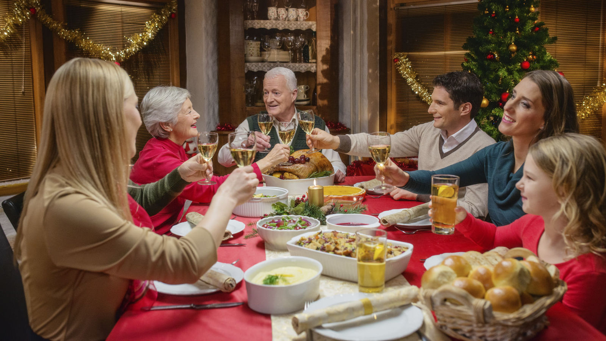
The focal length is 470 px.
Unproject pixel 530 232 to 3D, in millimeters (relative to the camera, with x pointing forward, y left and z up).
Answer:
(1526, -746, -201)

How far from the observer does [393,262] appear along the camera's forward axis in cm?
134

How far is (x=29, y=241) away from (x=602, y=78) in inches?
194

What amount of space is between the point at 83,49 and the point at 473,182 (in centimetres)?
428

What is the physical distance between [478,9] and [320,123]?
1.71m

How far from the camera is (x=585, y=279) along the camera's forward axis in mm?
1203

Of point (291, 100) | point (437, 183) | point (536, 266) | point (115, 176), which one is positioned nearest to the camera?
point (536, 266)

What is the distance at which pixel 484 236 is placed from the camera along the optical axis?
65.1 inches

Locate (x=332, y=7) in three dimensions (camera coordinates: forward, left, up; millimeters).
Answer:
(5336, -340, 1862)

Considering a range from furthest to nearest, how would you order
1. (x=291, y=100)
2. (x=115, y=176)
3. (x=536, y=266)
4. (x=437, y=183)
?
(x=291, y=100), (x=437, y=183), (x=115, y=176), (x=536, y=266)

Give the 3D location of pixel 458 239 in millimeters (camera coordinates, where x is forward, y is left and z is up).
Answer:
(1801, -601, -267)

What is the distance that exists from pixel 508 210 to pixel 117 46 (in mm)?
4522

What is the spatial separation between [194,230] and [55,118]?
0.43 metres

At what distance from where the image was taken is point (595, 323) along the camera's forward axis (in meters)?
1.23

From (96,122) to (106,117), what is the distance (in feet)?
0.09

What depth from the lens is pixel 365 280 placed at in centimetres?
126

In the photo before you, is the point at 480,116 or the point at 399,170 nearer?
the point at 399,170

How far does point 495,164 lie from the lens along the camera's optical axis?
6.92ft

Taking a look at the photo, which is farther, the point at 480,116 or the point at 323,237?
the point at 480,116

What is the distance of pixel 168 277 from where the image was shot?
1.14m

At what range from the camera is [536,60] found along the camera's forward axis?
4000mm

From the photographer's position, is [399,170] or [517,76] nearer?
[399,170]

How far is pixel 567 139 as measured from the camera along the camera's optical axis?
126 cm
